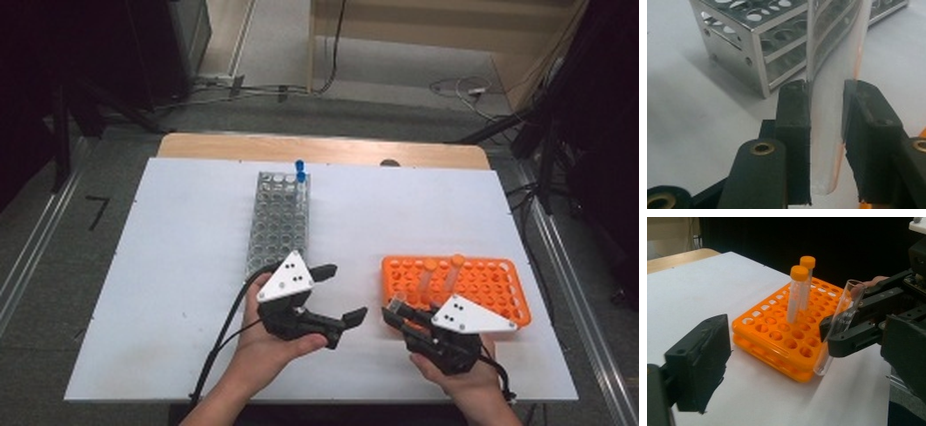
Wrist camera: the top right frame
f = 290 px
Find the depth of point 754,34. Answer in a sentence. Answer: The distance from the camera to point 754,34 is 22.4 centimetres.
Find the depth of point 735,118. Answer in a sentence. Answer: The distance from the camera to point 735,118 is 25.5 centimetres.
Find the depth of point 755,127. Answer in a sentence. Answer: The distance from the camera to point 755,127 is 24.5 centimetres.
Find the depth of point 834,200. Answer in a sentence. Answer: The distance from the camera to point 834,200 is 19.1 centimetres.
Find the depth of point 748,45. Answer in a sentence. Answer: The distance from the camera to point 748,45 is 23.5 centimetres.
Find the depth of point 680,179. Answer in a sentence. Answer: The distance from the camera to point 680,179 is 21.6 centimetres.
